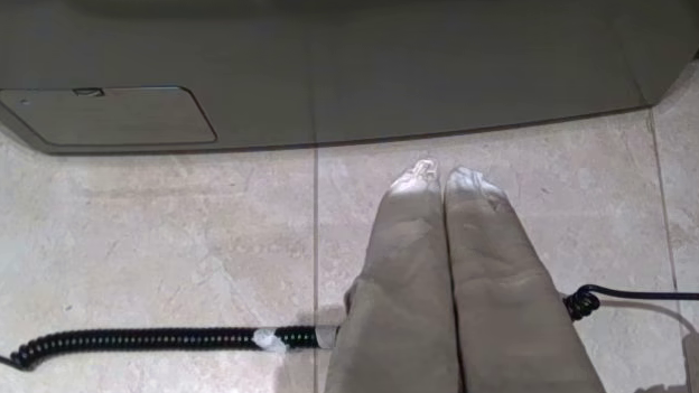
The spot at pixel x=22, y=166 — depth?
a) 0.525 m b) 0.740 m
b)
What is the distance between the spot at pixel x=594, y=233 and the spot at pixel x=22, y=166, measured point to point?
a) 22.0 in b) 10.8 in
a)
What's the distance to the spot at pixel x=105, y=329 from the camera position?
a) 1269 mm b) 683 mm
b)
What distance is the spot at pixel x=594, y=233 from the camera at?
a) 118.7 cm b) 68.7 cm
b)
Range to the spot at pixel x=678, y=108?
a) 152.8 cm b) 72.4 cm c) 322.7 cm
b)
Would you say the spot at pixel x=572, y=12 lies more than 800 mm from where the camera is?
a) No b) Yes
a)
